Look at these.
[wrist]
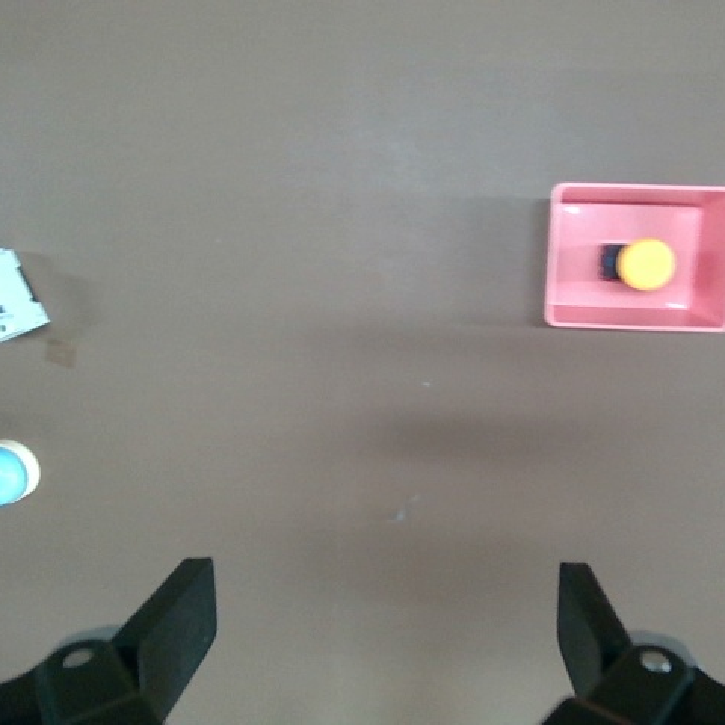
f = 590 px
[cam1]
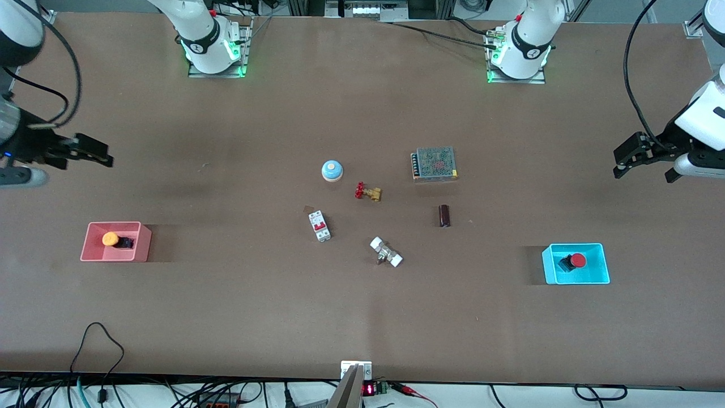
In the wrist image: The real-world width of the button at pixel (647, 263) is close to 0.044 m.
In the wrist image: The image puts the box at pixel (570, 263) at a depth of 0.517 m.
